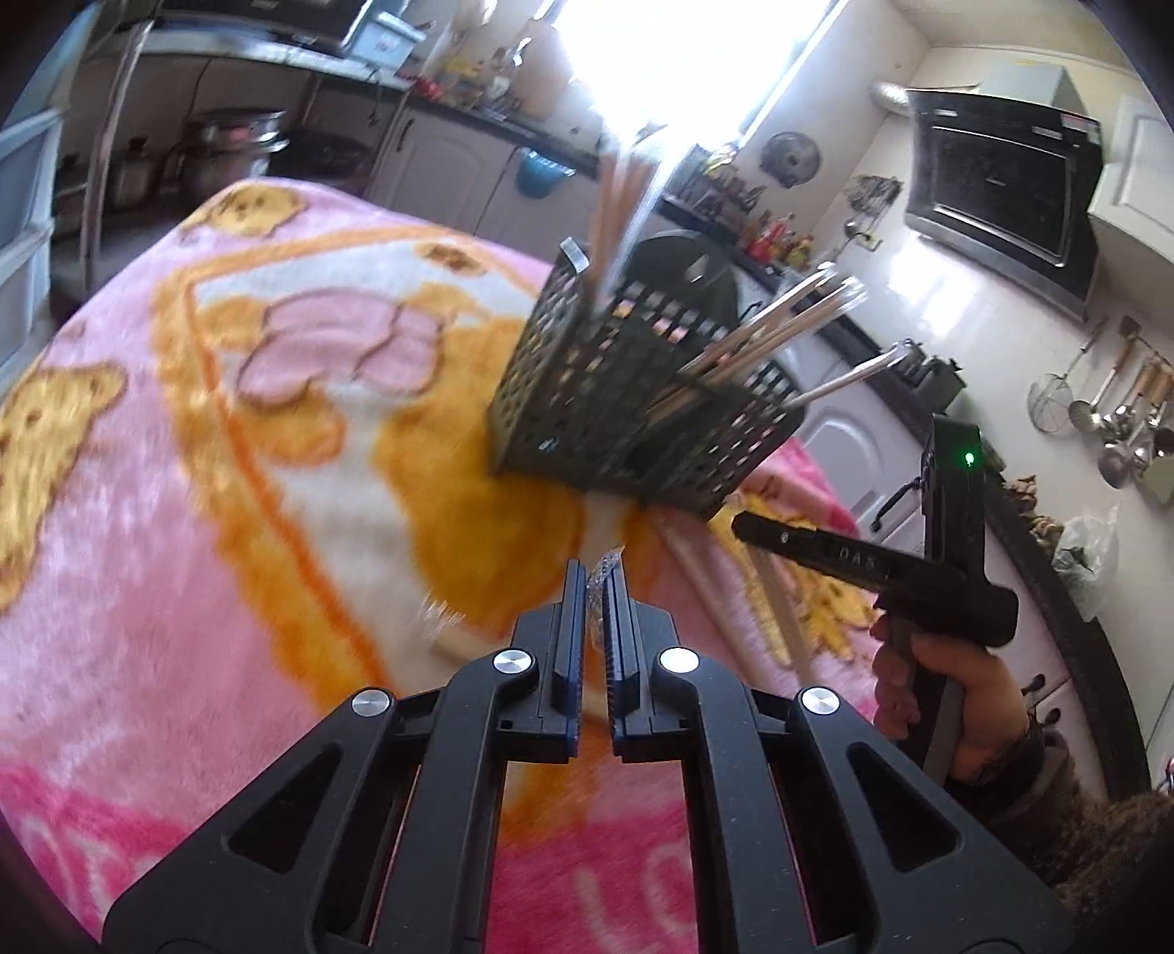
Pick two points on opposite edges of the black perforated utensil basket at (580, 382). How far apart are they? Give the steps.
Actual size ≈ 13.5 cm
Edge pixels: (610, 491), (692, 309)
Size in pixels = √((692 − 610)² + (491 − 309)²) = 200 px
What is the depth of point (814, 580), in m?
0.352
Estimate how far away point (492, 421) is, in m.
0.281
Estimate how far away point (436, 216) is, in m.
1.330
